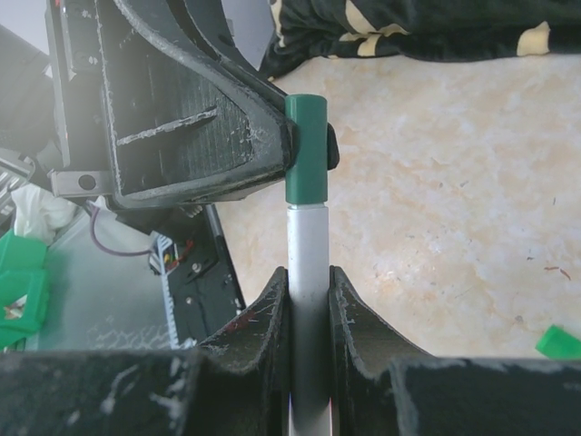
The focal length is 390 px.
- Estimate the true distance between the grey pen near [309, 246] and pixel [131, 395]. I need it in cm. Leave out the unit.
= 8.4
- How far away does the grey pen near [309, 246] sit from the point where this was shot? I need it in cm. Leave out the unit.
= 11.5
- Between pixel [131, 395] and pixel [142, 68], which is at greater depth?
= pixel [142, 68]
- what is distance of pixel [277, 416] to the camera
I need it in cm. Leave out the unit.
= 7.5
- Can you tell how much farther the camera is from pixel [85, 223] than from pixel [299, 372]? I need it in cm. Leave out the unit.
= 79.7
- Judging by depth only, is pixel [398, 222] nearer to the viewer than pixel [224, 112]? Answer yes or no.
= no
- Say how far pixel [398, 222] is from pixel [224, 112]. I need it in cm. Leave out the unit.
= 35.3
